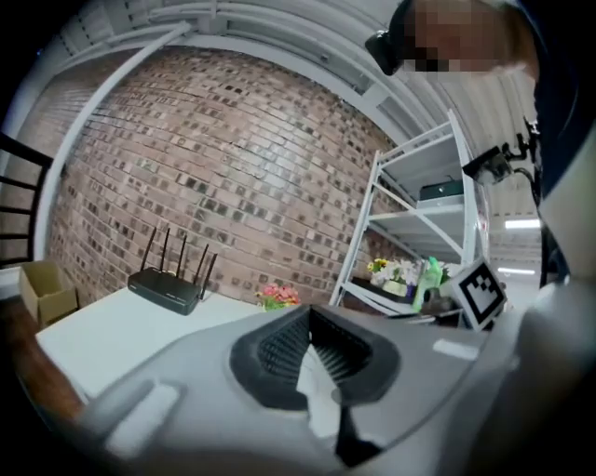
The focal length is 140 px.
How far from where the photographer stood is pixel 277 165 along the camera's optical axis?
0.68m

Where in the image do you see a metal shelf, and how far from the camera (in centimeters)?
(410, 231), 70.2 centimeters

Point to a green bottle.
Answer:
[431,276]

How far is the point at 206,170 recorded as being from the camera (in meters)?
0.57

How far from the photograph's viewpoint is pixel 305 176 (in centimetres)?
73.6

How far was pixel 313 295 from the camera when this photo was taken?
0.76 meters

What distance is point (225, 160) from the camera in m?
0.60

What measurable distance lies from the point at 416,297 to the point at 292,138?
1.00m

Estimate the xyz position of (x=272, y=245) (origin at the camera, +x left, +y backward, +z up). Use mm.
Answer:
(147, -683, -49)

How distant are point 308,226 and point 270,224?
20.3cm

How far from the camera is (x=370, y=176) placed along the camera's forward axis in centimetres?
89.4

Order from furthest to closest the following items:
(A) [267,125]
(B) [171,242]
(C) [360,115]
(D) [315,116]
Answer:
(C) [360,115] → (D) [315,116] → (A) [267,125] → (B) [171,242]

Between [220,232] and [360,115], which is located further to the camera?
[360,115]

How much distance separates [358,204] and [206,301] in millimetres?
973

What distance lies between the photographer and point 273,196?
2.237 ft

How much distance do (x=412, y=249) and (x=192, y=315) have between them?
57.19 inches

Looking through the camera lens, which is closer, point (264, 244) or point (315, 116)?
point (264, 244)

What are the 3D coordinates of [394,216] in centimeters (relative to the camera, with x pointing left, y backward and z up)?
(-46.6, -62.9, 10.1)

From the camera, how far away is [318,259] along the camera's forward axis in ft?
2.52
